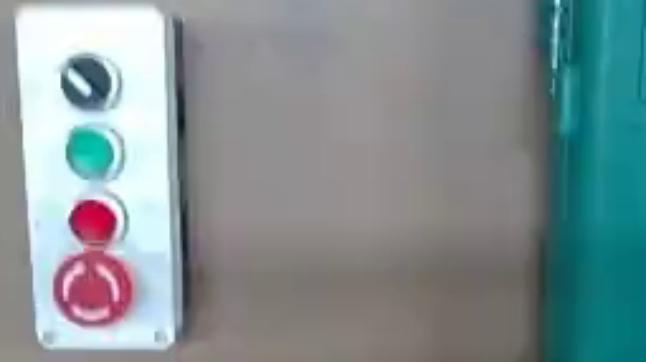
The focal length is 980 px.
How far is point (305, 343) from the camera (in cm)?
57.4
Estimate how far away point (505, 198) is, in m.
0.554
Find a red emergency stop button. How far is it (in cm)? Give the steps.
Pixel: (92, 287)
Endpoints: (54, 288), (133, 288)
Apparent size = 133 - 54 = 79 px
Real size ≈ 3.8 cm
Distance from the camera = focal length × real size / apparent size = 980 × 3.8 / 79 = 47.1 cm
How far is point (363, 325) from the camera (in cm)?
57.2
